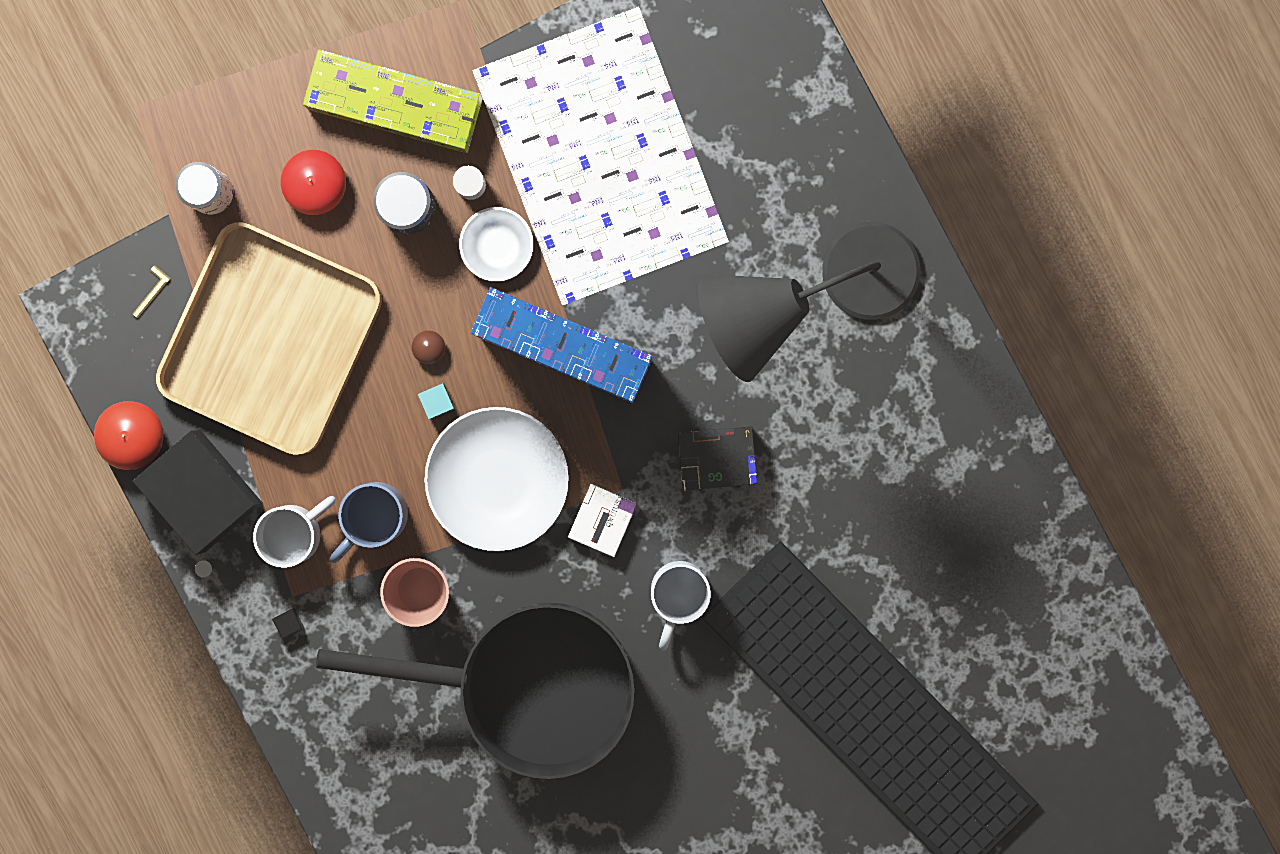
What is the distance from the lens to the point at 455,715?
14.290ft

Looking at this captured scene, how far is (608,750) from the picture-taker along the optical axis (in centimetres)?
424.1

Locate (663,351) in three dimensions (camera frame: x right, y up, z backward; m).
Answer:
(0.028, 0.089, -4.355)

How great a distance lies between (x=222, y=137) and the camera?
14.288ft

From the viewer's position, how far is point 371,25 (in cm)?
499.5

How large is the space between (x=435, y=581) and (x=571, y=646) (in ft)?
0.583

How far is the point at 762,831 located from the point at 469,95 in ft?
3.051

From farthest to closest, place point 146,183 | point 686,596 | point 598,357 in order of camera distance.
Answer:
1. point 146,183
2. point 686,596
3. point 598,357

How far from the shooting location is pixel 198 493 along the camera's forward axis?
4260 mm

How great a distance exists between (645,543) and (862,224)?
1.490 feet

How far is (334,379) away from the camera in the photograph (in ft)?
14.279

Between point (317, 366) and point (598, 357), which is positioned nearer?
point (598, 357)

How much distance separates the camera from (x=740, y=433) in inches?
169.47

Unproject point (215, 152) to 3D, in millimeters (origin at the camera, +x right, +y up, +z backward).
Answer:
(-501, 324, -4355)

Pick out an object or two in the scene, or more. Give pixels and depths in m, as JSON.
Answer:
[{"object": "keyboard", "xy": [868, 708], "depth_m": 4.342}, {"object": "can", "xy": [404, 203], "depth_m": 4.233}]

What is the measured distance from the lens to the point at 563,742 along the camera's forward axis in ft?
14.277

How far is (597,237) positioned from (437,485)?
1.141 feet

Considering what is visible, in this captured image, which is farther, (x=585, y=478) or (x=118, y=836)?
(x=118, y=836)
